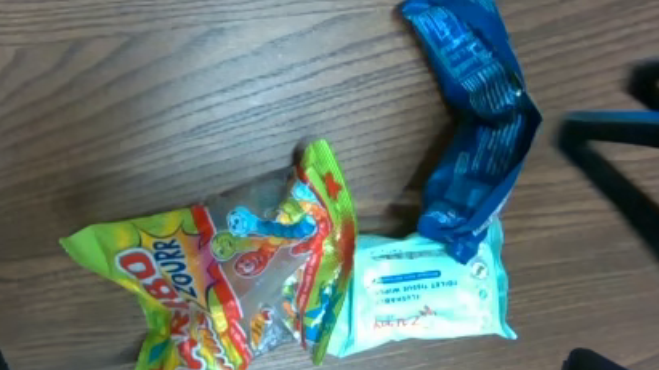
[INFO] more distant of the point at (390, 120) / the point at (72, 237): the point at (390, 120)
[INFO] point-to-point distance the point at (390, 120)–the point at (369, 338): 0.14 m
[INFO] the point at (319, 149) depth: 0.31 m
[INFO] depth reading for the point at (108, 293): 0.31 m
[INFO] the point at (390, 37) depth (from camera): 0.35 m
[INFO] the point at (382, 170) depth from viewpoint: 0.36 m
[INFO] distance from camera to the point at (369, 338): 0.33 m
